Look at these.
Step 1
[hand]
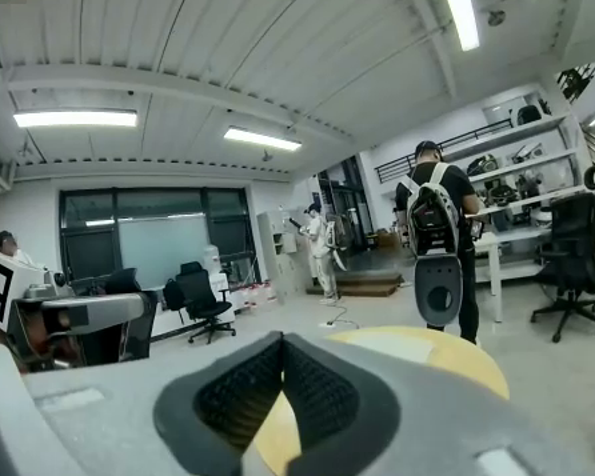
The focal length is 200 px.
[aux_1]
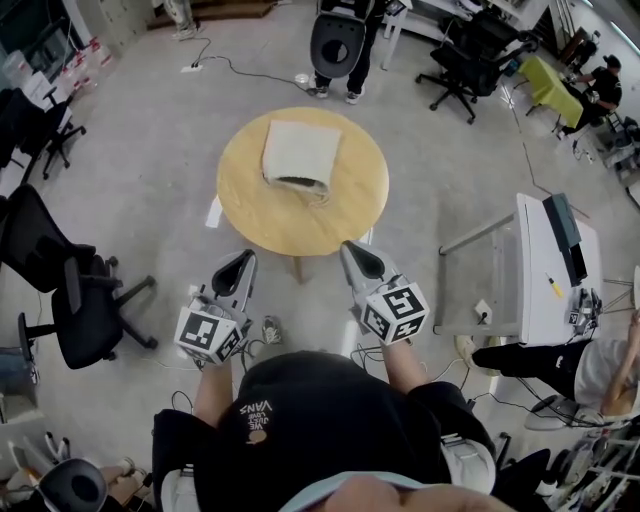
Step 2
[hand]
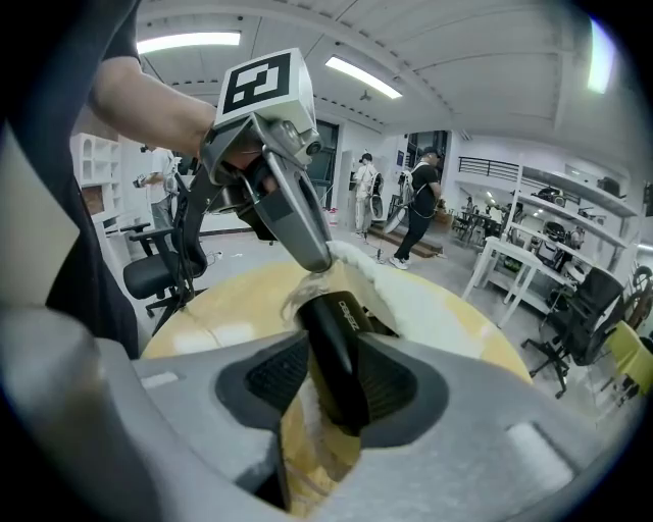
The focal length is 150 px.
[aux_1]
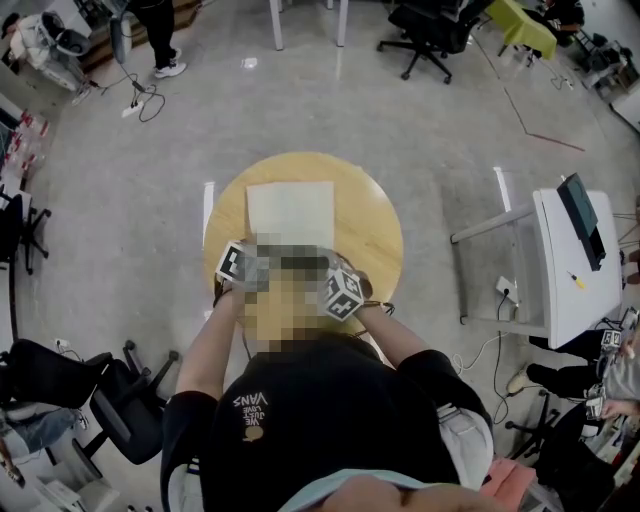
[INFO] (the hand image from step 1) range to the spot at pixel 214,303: 2.91 m
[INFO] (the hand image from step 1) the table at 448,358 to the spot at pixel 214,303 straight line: 3.09 m
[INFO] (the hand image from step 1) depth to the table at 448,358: 0.43 m
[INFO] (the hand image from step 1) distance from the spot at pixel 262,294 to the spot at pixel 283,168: 2.91 m
